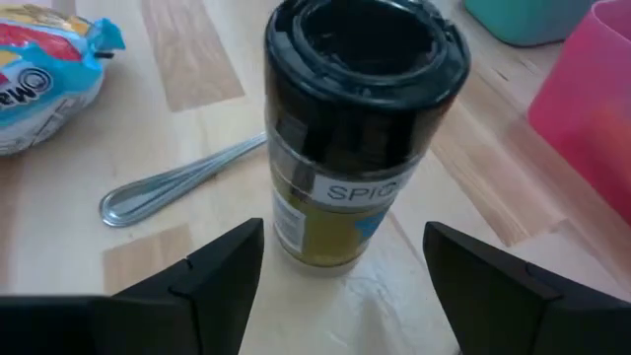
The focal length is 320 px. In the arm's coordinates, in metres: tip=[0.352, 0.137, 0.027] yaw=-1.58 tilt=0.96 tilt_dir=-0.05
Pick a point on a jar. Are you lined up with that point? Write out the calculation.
Jar: pixel (378, 79)
Spot straight below the gripper: (347, 232)
Error right in the image ≈ -0.002 m
Error up in the image ≈ 0.003 m
Image right, in the arm's axes = (cos(yaw), sin(yaw)) = (cos(-1.58), sin(-1.58)) = (-0.009, -1.000)
Image up, in the arm's axes = (-sin(yaw), cos(yaw)) = (1.000, -0.009)
Move = error right × image right + error up × image up = -0.002 × (-0.009, -1.000) + 0.003 × (1.000, -0.009) = (0.003, 0.002) m
Goal = tip + move = (0.352, 0.137) + (0.003, 0.002) = (0.355, 0.139) m
Length of the move = √(0.003² + 0.002²) = 0.004 m
Lined up (within 0.02 m)? 0.004 < 0.02, so yes
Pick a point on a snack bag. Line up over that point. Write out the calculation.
Snack bag: pixel (57, 47)
Spot straight below the gripper: (347, 232)
Error right in the image ≈ -0.134 m
Error up in the image ≈ 0.090 m
Image right, in the arm's axes = (cos(yaw), sin(yaw)) = (cos(-1.58), sin(-1.58)) = (-0.009, -1.000)
Image up, in the arm's axes = (-sin(yaw), cos(yaw)) = (1.000, -0.009)
Move = error right × image right + error up × image up = -0.134 × (-0.009, -1.000) + 0.090 × (1.000, -0.009) = (0.091, 0.133) m
Goal = tip + move = (0.352, 0.137) + (0.091, 0.133) = (0.443, 0.270) m
Length of the move = √(0.091² + 0.133²) = 0.161 m
Already lined up (within 0.02 m)? 0.161 ≥ 0.02, so no
